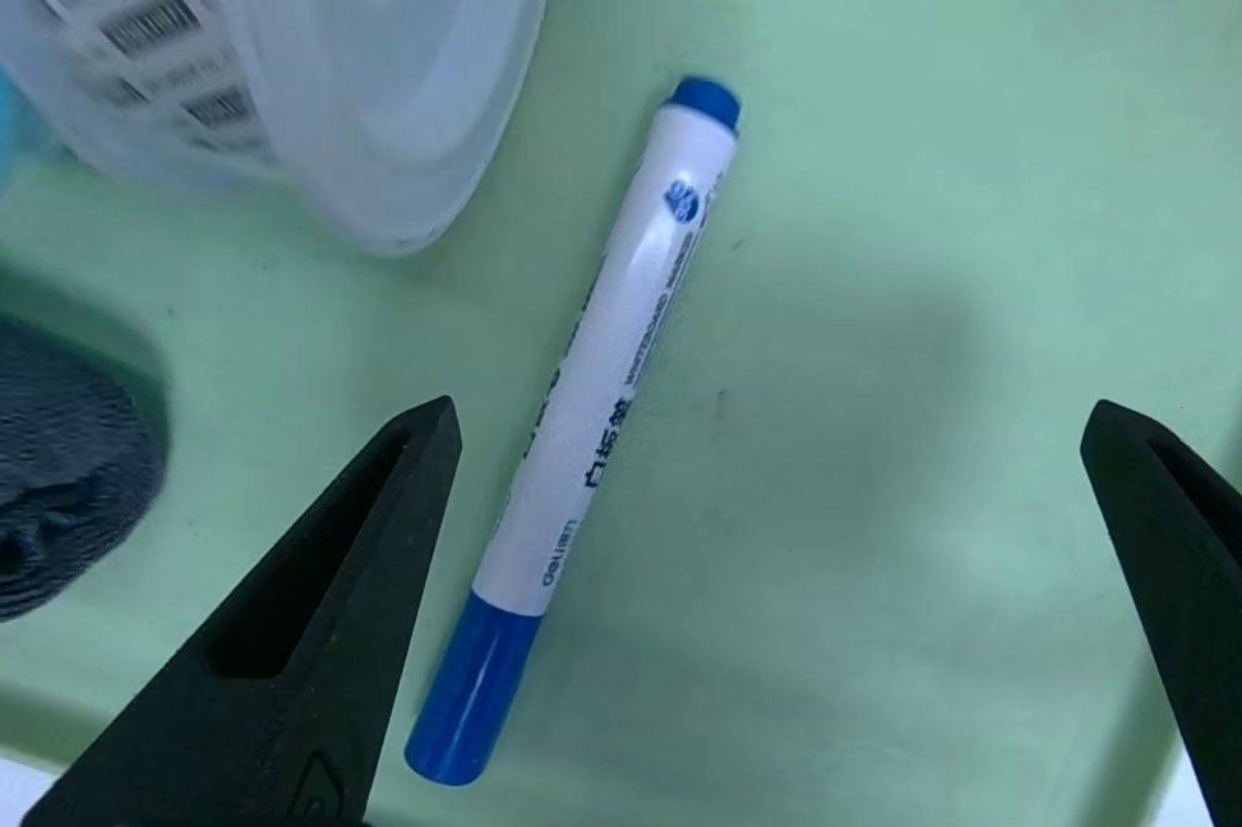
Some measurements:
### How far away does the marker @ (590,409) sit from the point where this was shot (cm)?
16.3 cm

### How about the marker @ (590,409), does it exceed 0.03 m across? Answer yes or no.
no

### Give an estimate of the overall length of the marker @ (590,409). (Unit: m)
0.146 m

